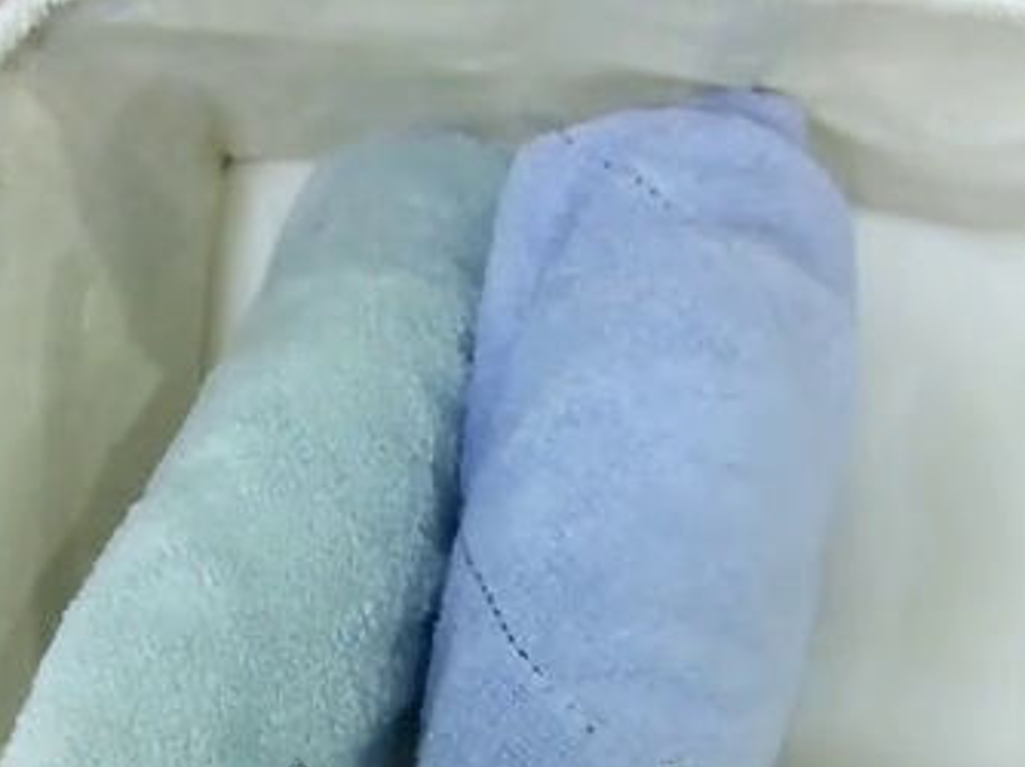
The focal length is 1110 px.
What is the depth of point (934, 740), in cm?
30.0
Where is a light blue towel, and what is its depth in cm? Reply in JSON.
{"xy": [658, 418], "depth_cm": 17.8}
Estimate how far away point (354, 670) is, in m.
0.19
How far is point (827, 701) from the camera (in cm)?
30.2
